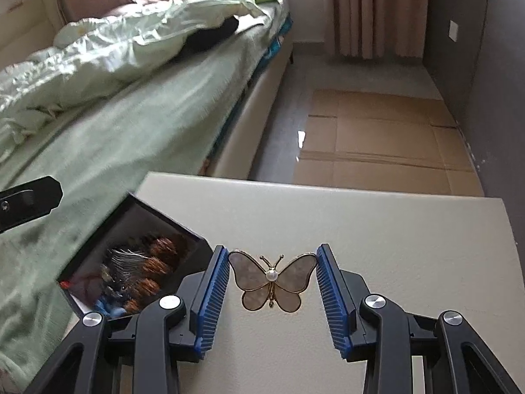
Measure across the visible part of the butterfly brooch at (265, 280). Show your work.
Physical size ~ 3.3 cm
Opposite edges: (235, 279), (308, 283)
Apparent size = sqrt((308 - 235)**2 + (283 - 279)**2) = 73 px
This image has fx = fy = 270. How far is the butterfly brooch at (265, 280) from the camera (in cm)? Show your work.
Depth = focal length * physical size / apparent size = 270 * 3.3 / 73 = 12.2 cm
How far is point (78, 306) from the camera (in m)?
0.160
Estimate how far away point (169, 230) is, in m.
0.216
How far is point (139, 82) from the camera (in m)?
0.562
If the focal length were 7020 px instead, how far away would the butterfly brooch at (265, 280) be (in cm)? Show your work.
Depth = focal length * physical size / apparent size = 7020 * 3.3 / 73 = 317.3 cm
